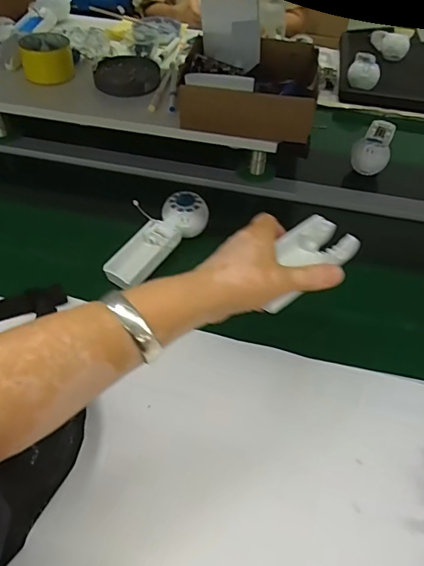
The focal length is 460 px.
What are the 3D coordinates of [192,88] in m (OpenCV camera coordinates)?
(-0.029, -0.283, 0.664)

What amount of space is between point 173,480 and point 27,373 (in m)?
0.23

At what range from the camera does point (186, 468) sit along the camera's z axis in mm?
458

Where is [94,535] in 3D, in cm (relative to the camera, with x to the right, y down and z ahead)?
(-10.4, 22.5, 41.3)

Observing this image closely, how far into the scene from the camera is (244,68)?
2.521 ft

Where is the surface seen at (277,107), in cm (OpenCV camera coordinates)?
(9.7, -26.0, 67.2)

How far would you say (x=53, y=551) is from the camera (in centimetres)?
39.3

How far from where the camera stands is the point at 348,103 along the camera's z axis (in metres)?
1.01

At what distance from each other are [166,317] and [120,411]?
0.18 meters

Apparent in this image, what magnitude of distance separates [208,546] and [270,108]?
0.57 m

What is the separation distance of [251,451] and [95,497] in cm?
15.7

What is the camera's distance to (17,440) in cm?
29.6

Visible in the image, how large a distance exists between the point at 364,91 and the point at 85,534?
99.8 cm

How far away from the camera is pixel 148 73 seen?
83.2cm

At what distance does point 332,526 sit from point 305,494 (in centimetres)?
3.6

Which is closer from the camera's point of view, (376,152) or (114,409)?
(114,409)

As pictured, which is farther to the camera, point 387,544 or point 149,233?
point 149,233

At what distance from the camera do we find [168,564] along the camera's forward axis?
0.42 meters

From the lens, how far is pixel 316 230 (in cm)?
43.3

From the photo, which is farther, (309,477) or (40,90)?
(40,90)

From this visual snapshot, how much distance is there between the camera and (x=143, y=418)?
0.47m

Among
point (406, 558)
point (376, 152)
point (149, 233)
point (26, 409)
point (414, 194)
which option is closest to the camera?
point (26, 409)

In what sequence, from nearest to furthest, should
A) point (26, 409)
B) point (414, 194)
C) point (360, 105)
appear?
1. point (26, 409)
2. point (360, 105)
3. point (414, 194)
